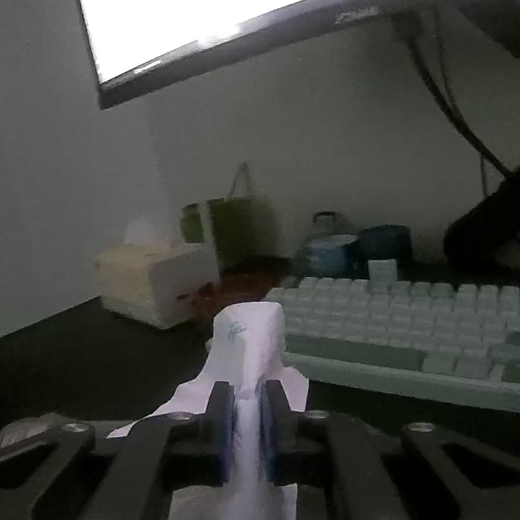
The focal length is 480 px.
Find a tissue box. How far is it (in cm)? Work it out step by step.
Position in the image: (149, 285)
Edges: (154, 245), (156, 327)
Size in the image = √((156 − 154)² + (327 − 245)²) = 82 px
Physical size ≈ 8.9 cm
Depth = focal length × physical size / size in the image = 480 × 8.9 / 82 = 52.1 cm
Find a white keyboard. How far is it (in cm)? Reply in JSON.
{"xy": [513, 348], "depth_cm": 28.2}
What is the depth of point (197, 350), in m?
0.44
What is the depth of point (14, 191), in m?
1.24
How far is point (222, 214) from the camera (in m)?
0.72
